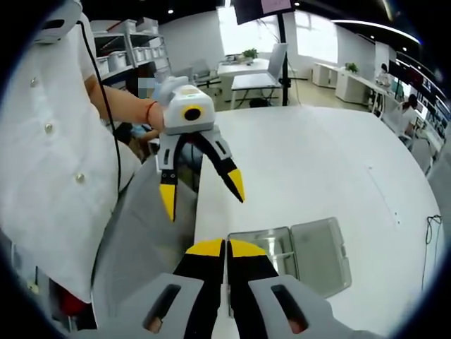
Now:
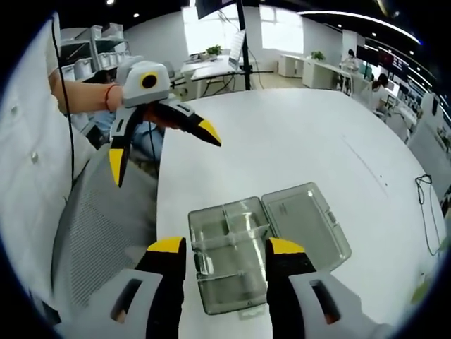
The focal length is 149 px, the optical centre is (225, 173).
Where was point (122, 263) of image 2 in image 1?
[159, 268]
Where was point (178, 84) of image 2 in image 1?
[213, 83]
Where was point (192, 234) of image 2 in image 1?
hidden
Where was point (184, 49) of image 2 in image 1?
[219, 48]
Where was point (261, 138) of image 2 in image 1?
[296, 164]
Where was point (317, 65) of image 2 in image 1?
[350, 77]
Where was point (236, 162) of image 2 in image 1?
[271, 187]
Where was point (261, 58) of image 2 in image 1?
[296, 66]
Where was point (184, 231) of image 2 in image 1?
hidden
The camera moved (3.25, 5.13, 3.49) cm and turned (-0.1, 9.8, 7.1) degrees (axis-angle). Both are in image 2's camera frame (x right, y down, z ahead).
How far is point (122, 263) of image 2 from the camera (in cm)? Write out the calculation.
In image 1: (159, 268)
Lens distortion: too large to triangulate
Estimated depth ≈ 17.4 cm
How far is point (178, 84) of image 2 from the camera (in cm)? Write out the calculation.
In image 1: (213, 83)
Lens distortion: too large to triangulate
Estimated depth ≈ 351.5 cm
